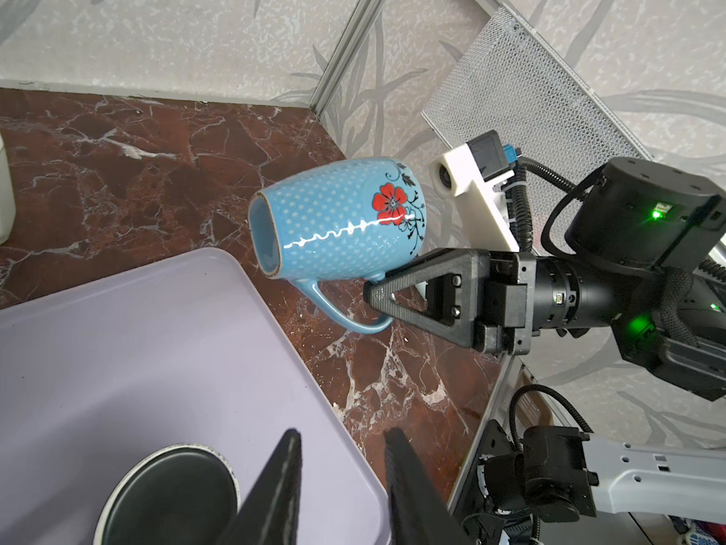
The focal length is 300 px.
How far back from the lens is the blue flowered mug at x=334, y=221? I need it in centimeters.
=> It's about 18.1 cm away.
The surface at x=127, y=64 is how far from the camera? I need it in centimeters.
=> Somewhere near 43.8 cm.
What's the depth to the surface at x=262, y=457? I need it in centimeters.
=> Looks like 30.9 cm.
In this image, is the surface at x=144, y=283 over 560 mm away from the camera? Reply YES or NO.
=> NO
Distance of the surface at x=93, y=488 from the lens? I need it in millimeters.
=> Close to 226 mm.
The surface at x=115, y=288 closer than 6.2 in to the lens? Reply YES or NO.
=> NO
